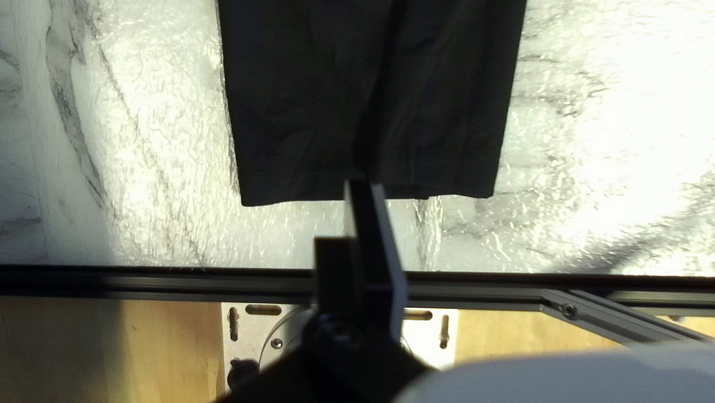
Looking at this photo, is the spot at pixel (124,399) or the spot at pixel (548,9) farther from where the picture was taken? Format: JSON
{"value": "spot at pixel (124,399)"}

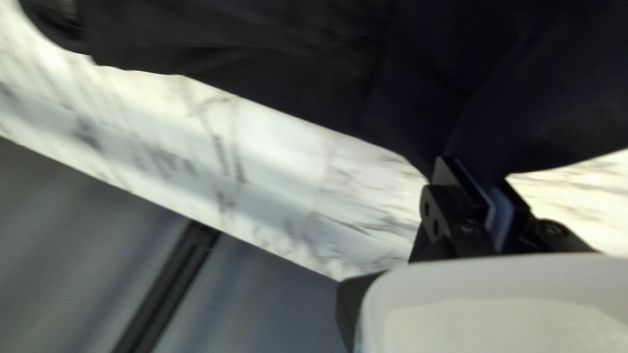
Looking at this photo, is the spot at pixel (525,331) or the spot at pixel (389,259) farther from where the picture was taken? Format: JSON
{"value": "spot at pixel (389,259)"}

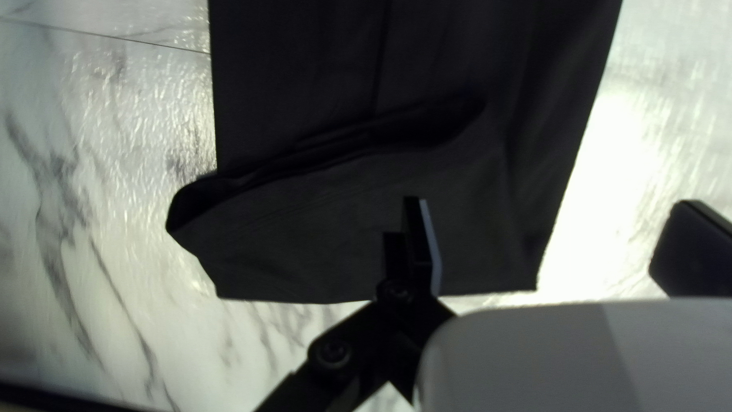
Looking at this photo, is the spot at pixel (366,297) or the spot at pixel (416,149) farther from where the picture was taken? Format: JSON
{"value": "spot at pixel (366,297)"}

